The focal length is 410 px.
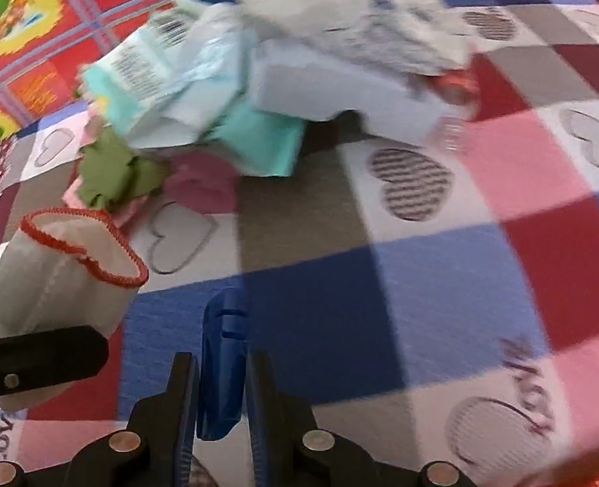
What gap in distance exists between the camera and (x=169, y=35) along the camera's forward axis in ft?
0.890

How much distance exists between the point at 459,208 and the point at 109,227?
0.593 feet

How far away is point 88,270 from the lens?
11.0cm

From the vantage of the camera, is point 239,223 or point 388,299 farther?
point 239,223

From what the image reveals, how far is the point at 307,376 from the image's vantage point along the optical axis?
18.4cm

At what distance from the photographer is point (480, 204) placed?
216 mm

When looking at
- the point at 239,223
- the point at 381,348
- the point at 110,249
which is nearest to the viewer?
the point at 110,249

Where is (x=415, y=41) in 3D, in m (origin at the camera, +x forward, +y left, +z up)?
(0.220, -0.075, 0.122)

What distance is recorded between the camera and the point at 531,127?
0.237 metres

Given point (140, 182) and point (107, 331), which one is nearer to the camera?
point (107, 331)

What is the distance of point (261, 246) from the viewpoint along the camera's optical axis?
0.758ft

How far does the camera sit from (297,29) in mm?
200

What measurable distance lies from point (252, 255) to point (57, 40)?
0.325m

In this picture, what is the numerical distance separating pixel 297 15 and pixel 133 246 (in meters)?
0.177

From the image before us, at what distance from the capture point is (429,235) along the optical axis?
21.2cm

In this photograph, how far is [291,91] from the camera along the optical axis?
0.666 feet

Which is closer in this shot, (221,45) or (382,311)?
(382,311)

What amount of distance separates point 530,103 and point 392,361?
21.1cm

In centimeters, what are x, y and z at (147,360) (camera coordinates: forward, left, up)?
(20.5, 8.2, -6.5)

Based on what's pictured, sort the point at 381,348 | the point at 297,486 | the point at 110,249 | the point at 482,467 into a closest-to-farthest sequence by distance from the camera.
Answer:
the point at 297,486, the point at 110,249, the point at 482,467, the point at 381,348

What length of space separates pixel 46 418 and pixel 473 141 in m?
0.317

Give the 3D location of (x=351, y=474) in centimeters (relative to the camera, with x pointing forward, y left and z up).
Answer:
(7.0, -1.2, -4.4)

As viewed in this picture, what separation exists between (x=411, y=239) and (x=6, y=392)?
0.643 ft
